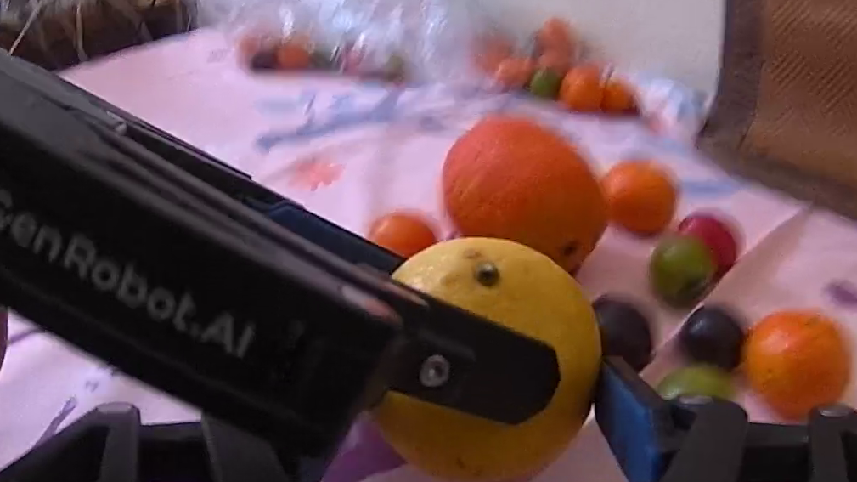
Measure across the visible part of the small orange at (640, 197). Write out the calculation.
True size ≈ 3.9 cm
Endpoints: (635, 160), (647, 235)
Size in pixels = √((647 − 635)² + (235 − 160)²) = 76 px
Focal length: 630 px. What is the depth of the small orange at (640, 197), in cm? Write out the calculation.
Depth = focal length × true size ÷ size in pixels = 630 × 3.9 ÷ 76 = 32.3 cm
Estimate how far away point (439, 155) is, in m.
0.411
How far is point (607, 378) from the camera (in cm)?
12.2
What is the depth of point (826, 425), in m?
0.079
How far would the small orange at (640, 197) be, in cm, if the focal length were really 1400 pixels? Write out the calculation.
Depth = focal length × true size ÷ size in pixels = 1400 × 3.9 ÷ 76 = 71.8 cm
